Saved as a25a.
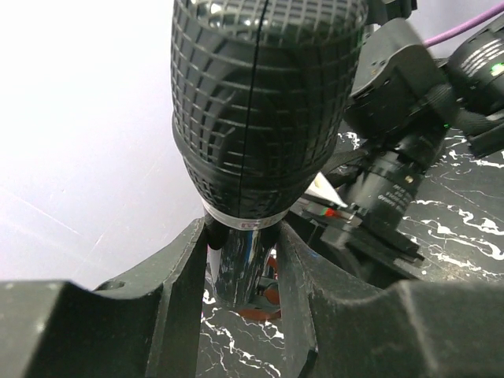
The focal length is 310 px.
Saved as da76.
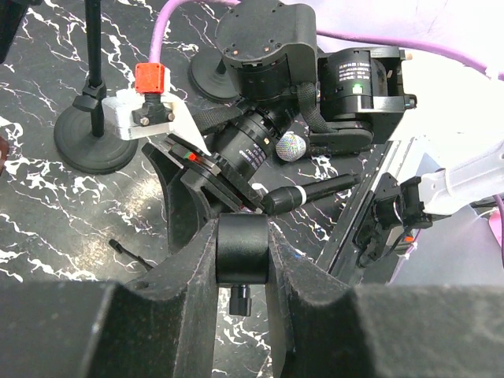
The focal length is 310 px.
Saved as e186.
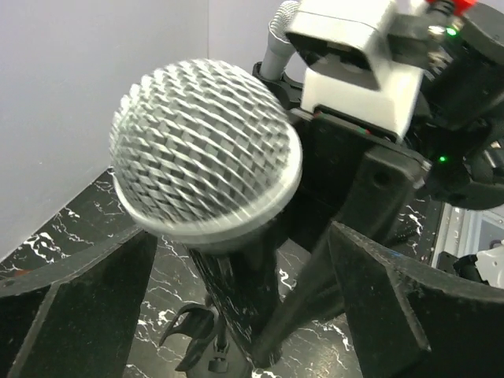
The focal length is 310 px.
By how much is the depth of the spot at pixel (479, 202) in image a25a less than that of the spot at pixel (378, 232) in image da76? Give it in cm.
11.4 centimetres
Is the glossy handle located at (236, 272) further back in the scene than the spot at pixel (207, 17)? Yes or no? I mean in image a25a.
Yes
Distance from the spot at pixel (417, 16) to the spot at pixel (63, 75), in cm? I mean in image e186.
57.2 centimetres
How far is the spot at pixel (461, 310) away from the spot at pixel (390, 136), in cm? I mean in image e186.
10.3 centimetres
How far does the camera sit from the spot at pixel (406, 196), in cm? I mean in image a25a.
24.2 centimetres
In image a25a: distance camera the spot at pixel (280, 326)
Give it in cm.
55.4 centimetres
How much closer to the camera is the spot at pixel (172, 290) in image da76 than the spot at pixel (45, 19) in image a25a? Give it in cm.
38.0 centimetres
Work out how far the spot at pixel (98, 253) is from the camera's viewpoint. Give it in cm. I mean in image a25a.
58.1 centimetres
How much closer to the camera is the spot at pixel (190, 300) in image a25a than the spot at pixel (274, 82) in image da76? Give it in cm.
13.1 centimetres
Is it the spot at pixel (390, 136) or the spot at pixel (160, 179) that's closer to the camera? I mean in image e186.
The spot at pixel (160, 179)
